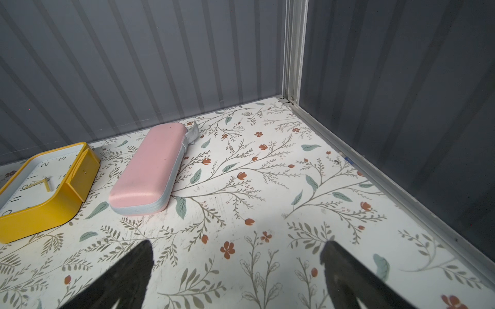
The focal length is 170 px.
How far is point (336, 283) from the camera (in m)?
0.08
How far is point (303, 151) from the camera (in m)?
0.32
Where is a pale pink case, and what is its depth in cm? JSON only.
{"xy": [141, 190], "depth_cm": 22.4}
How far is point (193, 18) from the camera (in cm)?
35.6
